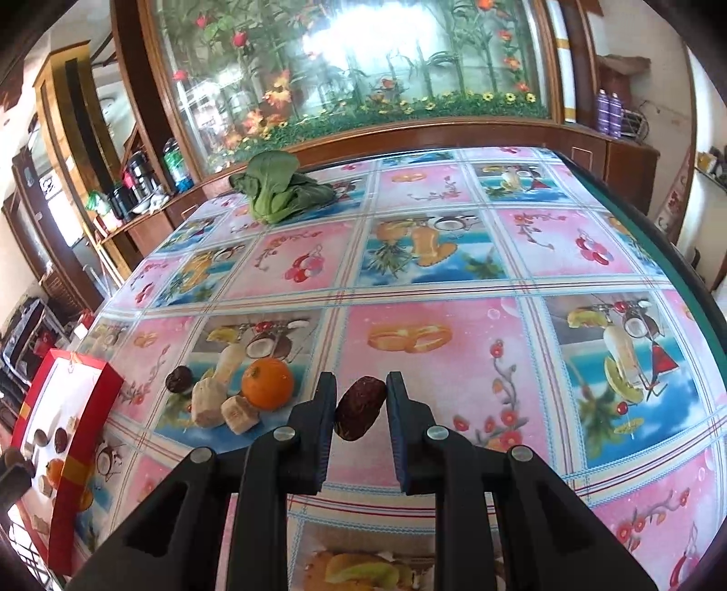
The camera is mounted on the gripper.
Q: Depth to the surface at x=264, y=337, please.
A: Its depth is about 0.207 meters.
Q: Pick the farther one: the surface at x=304, y=108 or the surface at x=276, y=322.
A: I'd go with the surface at x=304, y=108.
Q: Could you work out the distance between the surface at x=549, y=390 and the surface at x=305, y=231?
A: My estimate is 0.295 meters.
Q: How far is the surface at x=305, y=231 from me, looking through this camera?
A: 0.323 meters.
Q: What is the depth value of the surface at x=586, y=369?
A: 0.125 meters or so.
Q: How far from the camera would you say the surface at x=228, y=450 is?
A: I'd estimate 0.143 meters.
Q: Can you tell how far the surface at x=549, y=390 is from the camera?
A: It's roughly 0.126 meters from the lens.
Q: How far is the surface at x=276, y=322 to the surface at x=228, y=450?
A: My estimate is 0.107 meters.
